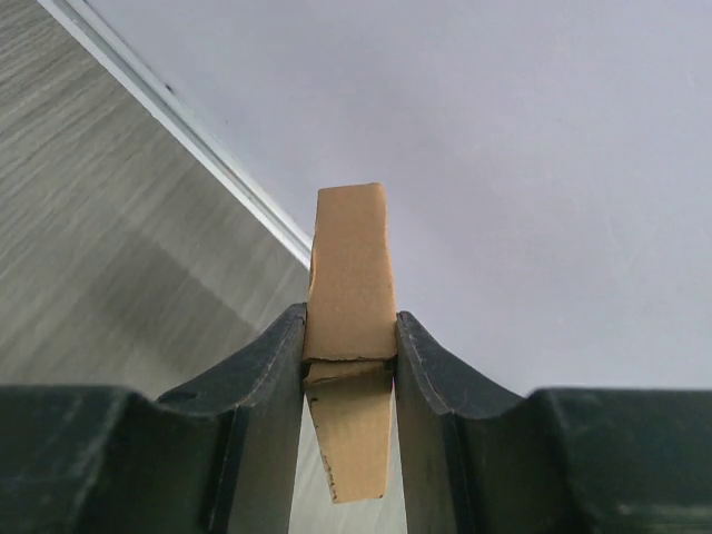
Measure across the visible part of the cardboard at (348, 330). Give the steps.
Actual size ≈ 13.7 cm
Edges: (345, 186), (353, 500)
Size in the image = √((353 − 345)² + (500 − 186)²) = 314 px
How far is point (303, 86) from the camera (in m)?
0.269
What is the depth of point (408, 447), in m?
0.106
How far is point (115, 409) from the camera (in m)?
0.037
